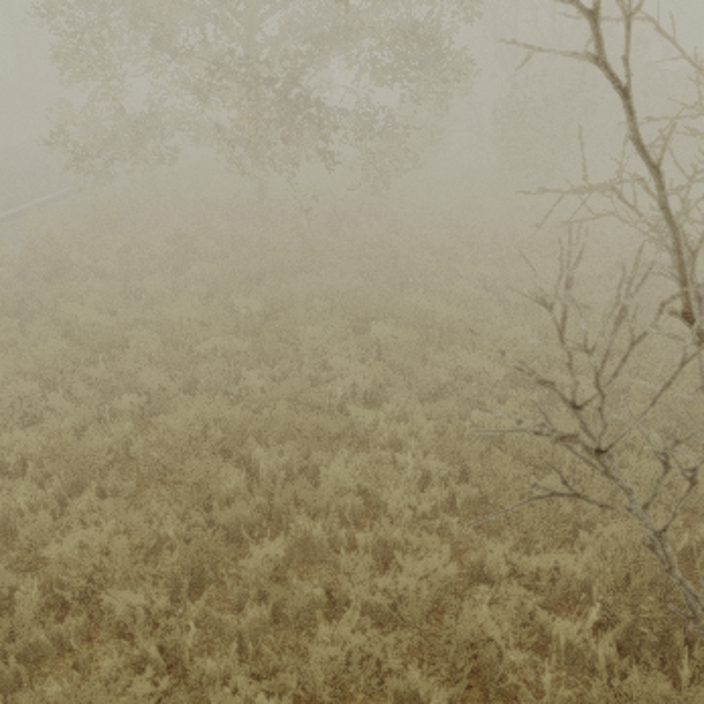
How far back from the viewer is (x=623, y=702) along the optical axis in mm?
4281

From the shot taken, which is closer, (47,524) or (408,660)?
(408,660)

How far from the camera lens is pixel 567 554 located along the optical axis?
5241 mm

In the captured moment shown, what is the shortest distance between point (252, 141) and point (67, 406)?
26.1 feet

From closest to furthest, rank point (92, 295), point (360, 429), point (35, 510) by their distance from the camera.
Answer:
point (35, 510)
point (360, 429)
point (92, 295)

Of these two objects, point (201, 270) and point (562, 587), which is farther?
point (201, 270)

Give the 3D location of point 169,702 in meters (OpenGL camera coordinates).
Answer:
(-1.15, -2.21, -4.11)

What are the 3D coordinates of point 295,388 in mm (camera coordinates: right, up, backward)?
(-699, -440, -7903)

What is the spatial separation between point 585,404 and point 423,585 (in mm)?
1914

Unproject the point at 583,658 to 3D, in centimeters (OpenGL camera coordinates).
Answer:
(168, -223, -483)

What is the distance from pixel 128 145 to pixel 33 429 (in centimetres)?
1067

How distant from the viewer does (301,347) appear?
29.1 ft

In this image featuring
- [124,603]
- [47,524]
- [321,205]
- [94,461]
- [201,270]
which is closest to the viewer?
[124,603]

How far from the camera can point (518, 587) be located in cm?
550

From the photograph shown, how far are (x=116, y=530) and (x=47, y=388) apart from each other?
3068mm

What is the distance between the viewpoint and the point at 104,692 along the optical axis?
3.98m

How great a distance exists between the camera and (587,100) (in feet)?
78.8

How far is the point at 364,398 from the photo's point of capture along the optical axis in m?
8.58

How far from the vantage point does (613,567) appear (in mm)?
5553

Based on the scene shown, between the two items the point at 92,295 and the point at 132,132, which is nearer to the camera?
the point at 92,295

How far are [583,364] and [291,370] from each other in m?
3.99

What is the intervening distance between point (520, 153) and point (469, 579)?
2064cm

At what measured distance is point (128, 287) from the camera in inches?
445
